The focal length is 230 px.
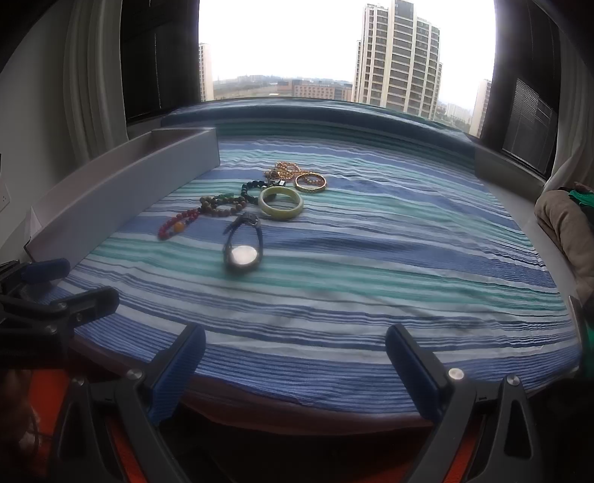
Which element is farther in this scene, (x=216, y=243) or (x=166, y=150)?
(x=166, y=150)

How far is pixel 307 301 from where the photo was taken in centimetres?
26.5

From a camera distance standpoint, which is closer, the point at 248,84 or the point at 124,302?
the point at 124,302

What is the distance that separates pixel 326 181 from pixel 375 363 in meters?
0.41

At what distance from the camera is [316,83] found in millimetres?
825

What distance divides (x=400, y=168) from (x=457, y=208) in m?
0.22

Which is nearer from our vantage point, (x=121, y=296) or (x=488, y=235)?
(x=121, y=296)

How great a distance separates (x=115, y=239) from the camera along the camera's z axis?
0.33m

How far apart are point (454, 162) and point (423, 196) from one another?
1.494ft

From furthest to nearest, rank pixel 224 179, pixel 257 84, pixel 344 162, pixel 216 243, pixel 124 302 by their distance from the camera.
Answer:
pixel 257 84
pixel 344 162
pixel 224 179
pixel 216 243
pixel 124 302

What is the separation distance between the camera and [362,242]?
0.35 metres

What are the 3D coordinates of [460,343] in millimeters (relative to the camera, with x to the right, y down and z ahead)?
(208, 125, 219)

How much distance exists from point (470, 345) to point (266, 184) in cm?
46.5

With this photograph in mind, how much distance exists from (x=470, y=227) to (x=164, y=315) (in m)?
0.60

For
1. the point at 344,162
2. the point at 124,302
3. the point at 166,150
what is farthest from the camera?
the point at 344,162

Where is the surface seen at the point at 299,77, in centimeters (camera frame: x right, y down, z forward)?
(0.9, -70.4, 81.2)

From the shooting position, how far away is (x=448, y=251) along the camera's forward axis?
0.36m

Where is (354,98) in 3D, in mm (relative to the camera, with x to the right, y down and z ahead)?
(244, -620, 846)

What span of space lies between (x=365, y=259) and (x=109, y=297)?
31.0 centimetres

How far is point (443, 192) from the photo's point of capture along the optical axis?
1.780ft

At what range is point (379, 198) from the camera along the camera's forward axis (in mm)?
476

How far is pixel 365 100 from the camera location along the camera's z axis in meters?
0.84

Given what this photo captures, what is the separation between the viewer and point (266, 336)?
0.744 feet
